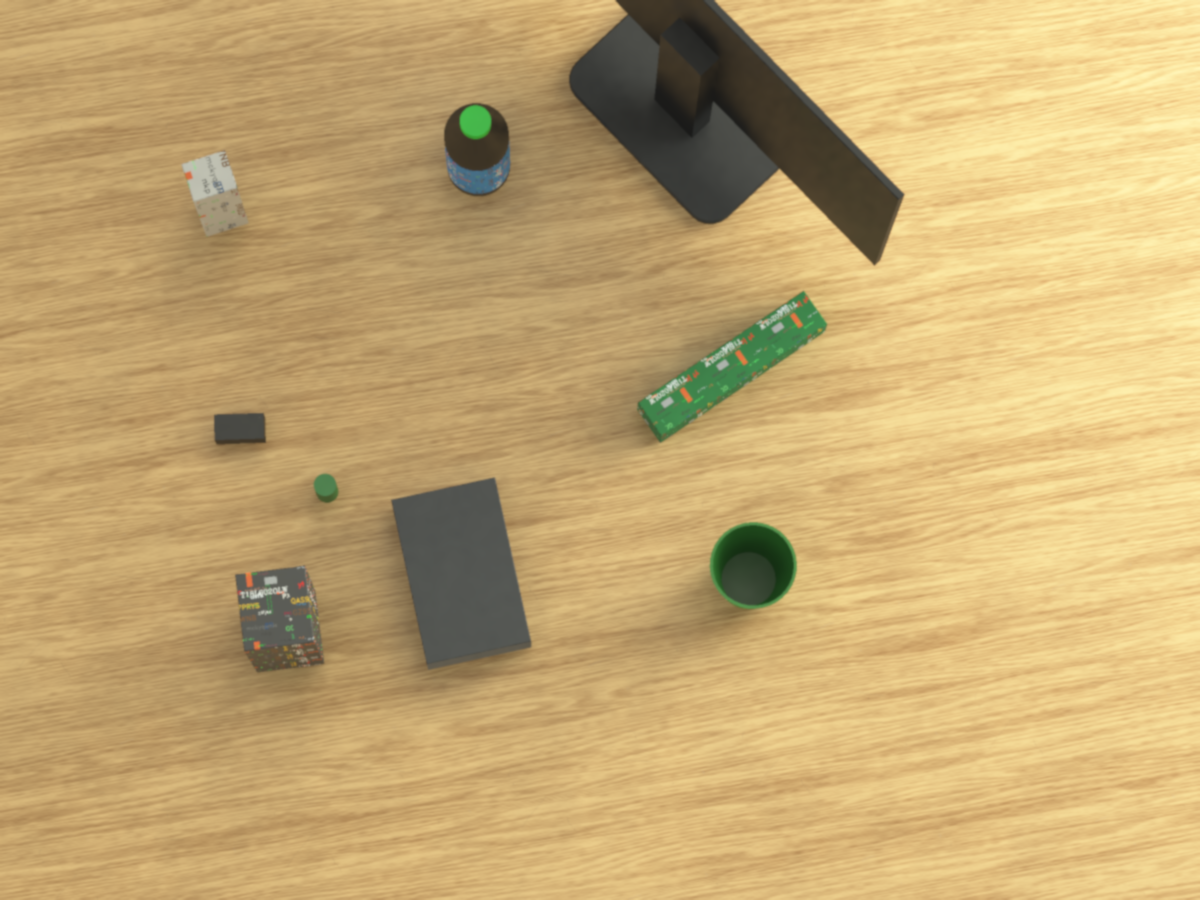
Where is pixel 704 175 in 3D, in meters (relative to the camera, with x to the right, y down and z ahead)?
(0.105, -0.276, 4.611)

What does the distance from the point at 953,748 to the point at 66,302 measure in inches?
38.94

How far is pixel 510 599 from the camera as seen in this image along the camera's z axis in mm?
4499

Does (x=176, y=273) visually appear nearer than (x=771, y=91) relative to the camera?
No

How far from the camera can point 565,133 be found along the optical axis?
4626 mm

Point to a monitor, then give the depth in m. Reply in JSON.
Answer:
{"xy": [725, 120], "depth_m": 4.620}

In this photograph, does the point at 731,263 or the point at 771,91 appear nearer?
the point at 771,91

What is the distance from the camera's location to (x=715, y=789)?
178.24 inches

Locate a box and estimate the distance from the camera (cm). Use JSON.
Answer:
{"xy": [461, 573], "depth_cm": 450.2}

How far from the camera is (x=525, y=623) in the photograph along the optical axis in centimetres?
449.5

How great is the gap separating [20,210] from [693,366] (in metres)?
0.695

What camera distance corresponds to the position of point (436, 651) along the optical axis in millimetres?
4490

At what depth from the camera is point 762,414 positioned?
4.585 m

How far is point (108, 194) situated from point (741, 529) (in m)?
0.729

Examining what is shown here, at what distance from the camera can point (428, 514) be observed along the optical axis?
14.798 feet

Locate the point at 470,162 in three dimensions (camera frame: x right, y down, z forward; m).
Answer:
(-0.126, -0.280, 4.471)

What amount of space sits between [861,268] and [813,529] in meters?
0.269

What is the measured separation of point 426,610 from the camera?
4496mm
